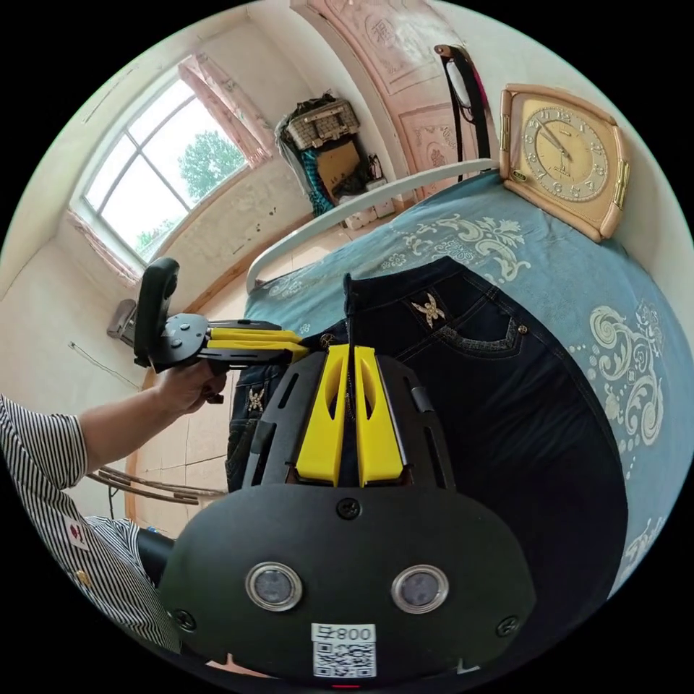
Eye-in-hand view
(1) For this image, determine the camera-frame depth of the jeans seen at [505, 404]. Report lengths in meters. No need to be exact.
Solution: I'd say 0.17 m.
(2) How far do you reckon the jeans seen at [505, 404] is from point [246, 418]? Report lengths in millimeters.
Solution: Roughly 341 mm.
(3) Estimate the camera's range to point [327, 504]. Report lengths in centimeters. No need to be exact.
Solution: Roughly 4 cm.
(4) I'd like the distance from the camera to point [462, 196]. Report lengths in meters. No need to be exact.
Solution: I'd say 0.38 m.
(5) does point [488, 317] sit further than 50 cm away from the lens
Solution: no
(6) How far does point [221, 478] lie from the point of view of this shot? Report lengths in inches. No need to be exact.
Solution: Approximately 34 in.
